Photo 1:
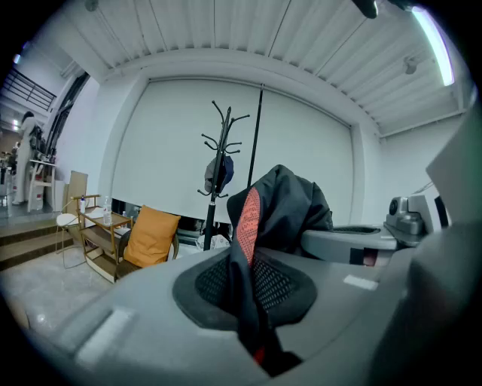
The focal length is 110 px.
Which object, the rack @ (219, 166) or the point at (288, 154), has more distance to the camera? I'd go with the point at (288, 154).
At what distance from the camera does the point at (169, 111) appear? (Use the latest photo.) 109.8 centimeters from the camera.
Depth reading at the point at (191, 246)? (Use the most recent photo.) I'd estimate 117.2 centimeters.
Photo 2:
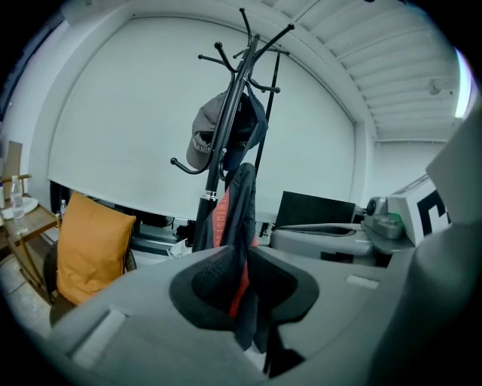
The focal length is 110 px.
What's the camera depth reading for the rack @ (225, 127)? Somewhere near 27.5 centimeters.
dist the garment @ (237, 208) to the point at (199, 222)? Roughly 17.7 centimeters.
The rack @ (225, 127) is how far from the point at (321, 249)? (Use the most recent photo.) It's about 31.2 centimeters.
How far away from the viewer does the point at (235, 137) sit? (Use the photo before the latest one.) The depth is 119.7 centimeters.
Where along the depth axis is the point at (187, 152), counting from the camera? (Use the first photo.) The point at (187, 152) sits about 112.6 centimeters away.
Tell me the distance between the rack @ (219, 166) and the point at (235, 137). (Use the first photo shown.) Somewhere around 60.7 centimeters.
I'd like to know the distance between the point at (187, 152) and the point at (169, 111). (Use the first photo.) Straight line: 64.7 centimeters.
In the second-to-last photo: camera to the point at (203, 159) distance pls It's 114.7 centimeters away.
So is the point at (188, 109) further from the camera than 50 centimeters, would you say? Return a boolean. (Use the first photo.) true
